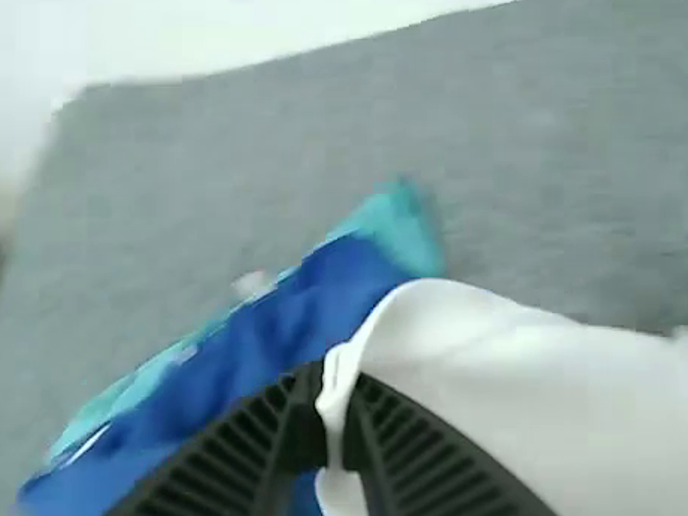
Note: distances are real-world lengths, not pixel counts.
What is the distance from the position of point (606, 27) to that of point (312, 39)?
226 millimetres

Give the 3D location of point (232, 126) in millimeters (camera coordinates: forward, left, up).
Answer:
(550, 90, 107)

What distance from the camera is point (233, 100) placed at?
0.56 meters

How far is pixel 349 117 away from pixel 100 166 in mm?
230

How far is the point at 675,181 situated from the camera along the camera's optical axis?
0.38 m

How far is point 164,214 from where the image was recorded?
1.735ft

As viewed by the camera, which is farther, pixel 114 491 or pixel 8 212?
pixel 8 212

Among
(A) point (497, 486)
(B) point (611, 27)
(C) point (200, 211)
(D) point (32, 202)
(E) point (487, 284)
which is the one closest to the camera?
(A) point (497, 486)

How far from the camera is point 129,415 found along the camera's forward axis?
31.2cm

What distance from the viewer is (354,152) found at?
0.48 meters

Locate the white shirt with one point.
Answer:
[597,445]

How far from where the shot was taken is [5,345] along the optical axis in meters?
0.53

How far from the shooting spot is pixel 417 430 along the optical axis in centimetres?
10.7

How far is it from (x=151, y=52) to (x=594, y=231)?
1.299 ft

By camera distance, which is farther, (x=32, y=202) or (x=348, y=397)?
(x=32, y=202)

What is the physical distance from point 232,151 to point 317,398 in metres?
0.43

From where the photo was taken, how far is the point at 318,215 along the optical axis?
1.538ft

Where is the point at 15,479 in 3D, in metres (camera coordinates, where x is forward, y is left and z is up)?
(0.460, 0.220, -0.149)
